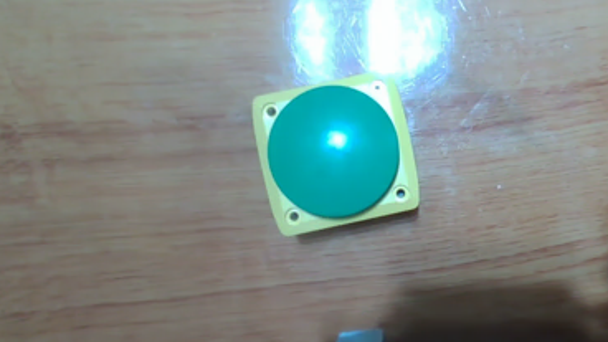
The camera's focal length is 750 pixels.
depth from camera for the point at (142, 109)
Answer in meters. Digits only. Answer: 0.445
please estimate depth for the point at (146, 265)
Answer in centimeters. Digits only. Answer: 44.8
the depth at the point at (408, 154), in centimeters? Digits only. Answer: 35.6
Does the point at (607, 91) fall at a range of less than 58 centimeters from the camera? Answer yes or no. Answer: Yes
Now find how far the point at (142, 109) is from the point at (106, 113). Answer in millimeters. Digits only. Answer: 21
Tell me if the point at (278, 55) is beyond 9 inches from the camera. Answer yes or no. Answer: Yes
